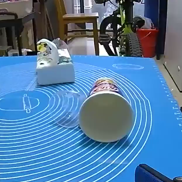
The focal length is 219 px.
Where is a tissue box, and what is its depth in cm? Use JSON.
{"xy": [54, 68], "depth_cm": 50.0}
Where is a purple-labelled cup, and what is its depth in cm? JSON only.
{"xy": [106, 110], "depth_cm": 30.7}
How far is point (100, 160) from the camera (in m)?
0.298
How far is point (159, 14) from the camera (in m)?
1.769
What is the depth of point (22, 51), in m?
1.001
